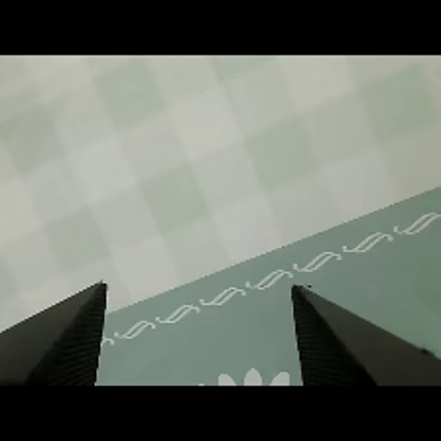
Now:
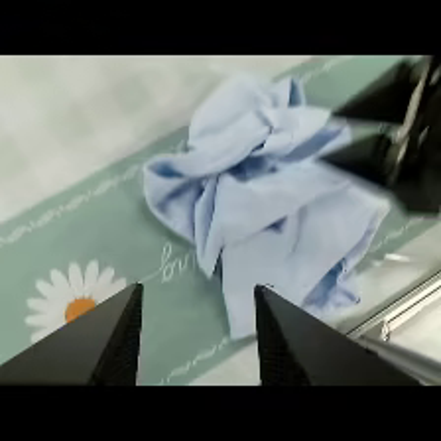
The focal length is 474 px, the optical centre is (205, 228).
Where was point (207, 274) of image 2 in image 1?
out of view
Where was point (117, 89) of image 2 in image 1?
[370, 95]
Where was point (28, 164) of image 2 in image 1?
[212, 206]
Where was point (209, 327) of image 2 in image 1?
out of view
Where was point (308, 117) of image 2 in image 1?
out of view
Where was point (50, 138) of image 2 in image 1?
[249, 170]
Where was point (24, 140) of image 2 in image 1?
[211, 169]
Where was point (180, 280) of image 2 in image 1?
out of view
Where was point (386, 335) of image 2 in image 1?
out of view
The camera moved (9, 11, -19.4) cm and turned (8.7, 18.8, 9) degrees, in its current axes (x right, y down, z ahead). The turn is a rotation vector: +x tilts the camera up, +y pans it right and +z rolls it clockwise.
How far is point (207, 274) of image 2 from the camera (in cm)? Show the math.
Match in image 1: out of view, so can't triangulate
Estimated depth ≈ 53.9 cm
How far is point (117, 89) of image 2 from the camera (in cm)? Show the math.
Match in image 1: (370, 95)
Lens distortion: small
With the camera's turn undone = (370, 95) rotated by (-8.7, -18.8, -9) degrees = (191, 165)
Shift in y = 165 - 89 = 76 px
Pixels from centre = 165 - 228 = -63 px
Depth = (focal length · move down - pixels from centre · move ahead) / shift = (474 · 11 - (-63) · (-19.4)) / 76 = (5214 - 1222.2) / 76 = 3991.8 / 76 = 52.5 cm
